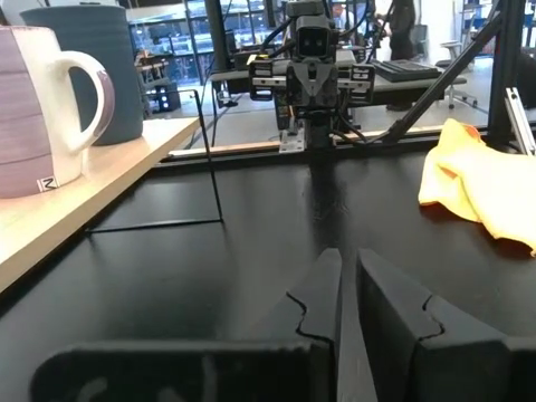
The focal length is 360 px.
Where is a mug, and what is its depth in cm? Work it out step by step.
Pixel: (24, 140)
Endpoints: (34, 27), (34, 193)
Apparent span = 193 − 27 = 166 px
Physical span ≈ 10.9 cm
Distance = focal length × physical span / apparent span = 360 × 10.9 / 166 = 23.6 cm
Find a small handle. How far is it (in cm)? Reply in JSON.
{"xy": [70, 59], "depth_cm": 24.0}
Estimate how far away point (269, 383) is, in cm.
3.6
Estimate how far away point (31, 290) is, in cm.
40.8
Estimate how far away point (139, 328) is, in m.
0.33
